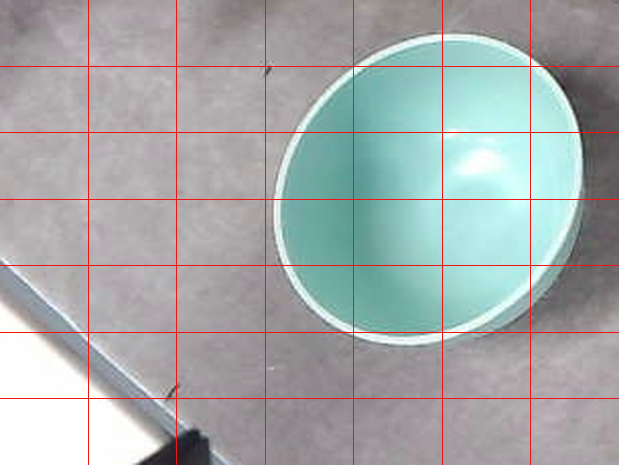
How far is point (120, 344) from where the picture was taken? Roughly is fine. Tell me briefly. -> That's 0.44 meters.
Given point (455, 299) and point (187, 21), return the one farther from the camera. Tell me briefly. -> Probably point (187, 21).
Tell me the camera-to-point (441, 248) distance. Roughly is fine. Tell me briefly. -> It's about 0.37 meters away.
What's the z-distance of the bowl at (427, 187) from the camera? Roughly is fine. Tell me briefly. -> The depth is 0.38 meters.
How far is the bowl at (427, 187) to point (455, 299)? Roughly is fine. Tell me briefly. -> 0.05 meters
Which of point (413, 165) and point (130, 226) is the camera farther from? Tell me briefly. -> Point (130, 226) is the farther one.
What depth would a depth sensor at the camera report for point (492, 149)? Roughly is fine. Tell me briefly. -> Somewhere near 0.37 meters.
